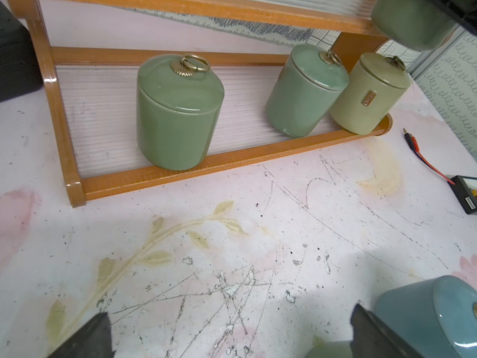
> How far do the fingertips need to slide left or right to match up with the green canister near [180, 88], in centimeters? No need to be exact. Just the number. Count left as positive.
4
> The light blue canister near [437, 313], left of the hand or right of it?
right
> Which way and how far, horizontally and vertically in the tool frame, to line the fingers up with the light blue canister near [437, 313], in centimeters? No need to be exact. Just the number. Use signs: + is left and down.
-18, 10
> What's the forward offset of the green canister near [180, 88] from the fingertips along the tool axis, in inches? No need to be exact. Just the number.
6
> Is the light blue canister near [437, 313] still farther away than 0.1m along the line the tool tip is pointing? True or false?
false
